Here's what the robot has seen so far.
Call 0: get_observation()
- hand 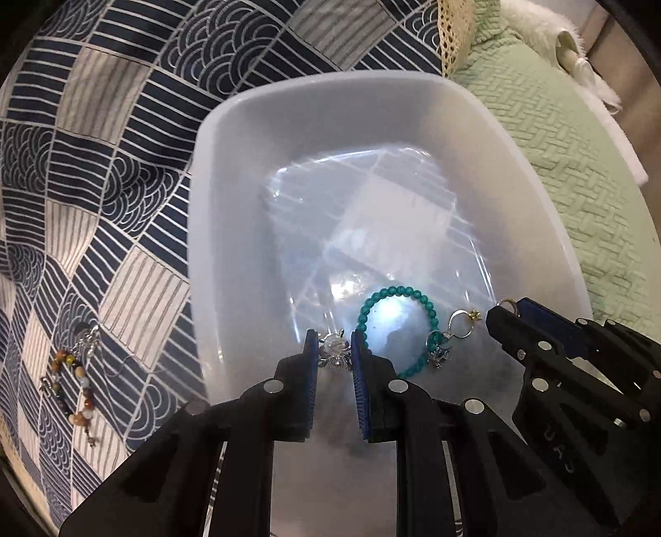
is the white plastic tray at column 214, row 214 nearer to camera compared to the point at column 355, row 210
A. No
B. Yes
B.

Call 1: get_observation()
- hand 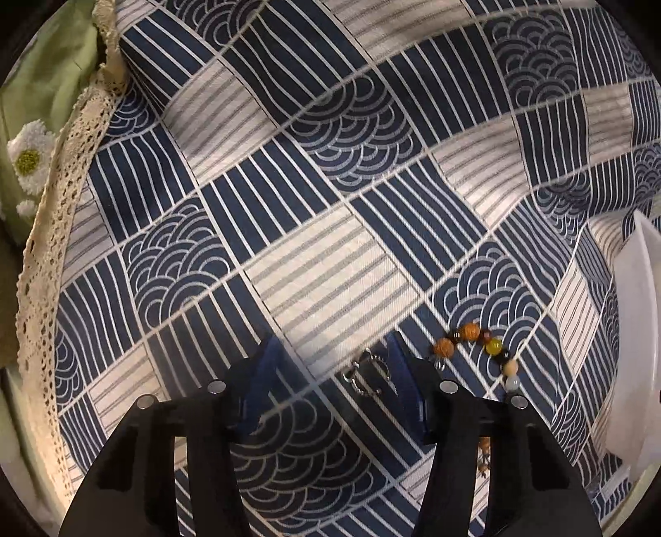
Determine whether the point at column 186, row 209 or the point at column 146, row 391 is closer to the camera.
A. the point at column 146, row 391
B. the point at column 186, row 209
A.

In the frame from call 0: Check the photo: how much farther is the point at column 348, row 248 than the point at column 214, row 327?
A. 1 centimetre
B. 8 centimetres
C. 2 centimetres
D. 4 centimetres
B.

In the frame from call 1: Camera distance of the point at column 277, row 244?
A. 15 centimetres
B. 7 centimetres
A.

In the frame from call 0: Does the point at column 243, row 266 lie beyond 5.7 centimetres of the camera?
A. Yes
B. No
A.

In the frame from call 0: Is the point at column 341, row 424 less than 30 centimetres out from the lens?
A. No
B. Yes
B.

